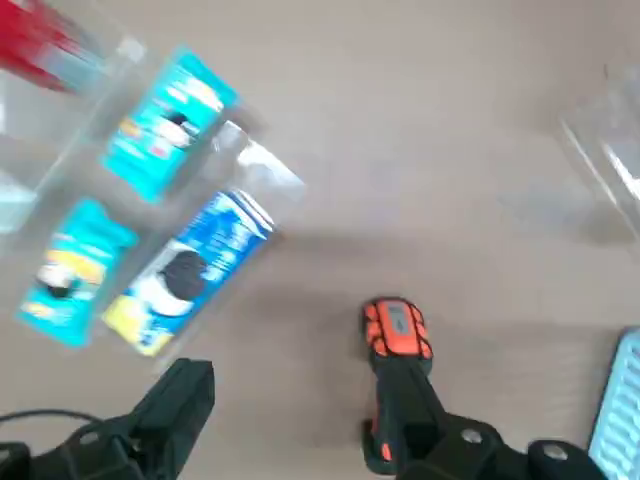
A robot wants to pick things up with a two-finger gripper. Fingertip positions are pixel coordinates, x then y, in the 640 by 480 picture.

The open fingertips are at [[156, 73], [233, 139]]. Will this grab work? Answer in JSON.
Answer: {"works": true}

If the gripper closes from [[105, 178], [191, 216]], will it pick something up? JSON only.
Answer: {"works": false, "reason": "slips"}

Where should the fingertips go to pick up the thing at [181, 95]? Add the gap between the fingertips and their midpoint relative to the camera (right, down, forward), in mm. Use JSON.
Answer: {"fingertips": [[128, 113], [217, 153]], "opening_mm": 85, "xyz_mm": [-135, -100, 348]}

